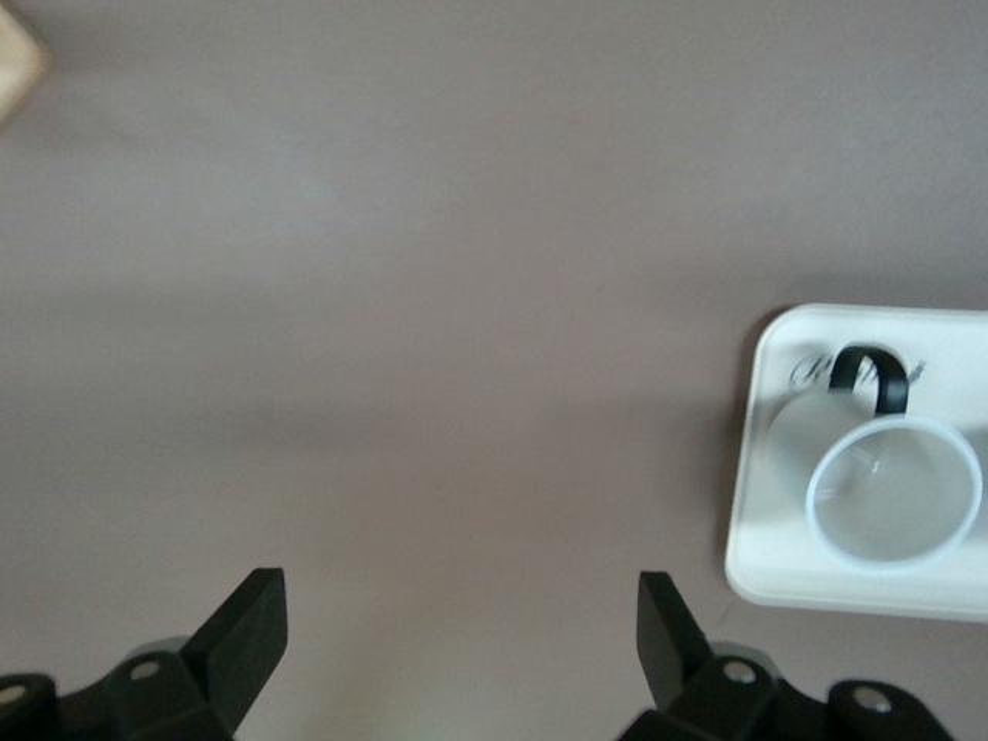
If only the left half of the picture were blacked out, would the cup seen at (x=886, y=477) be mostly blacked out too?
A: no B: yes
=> A
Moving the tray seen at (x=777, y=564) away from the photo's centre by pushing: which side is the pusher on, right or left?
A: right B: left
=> B
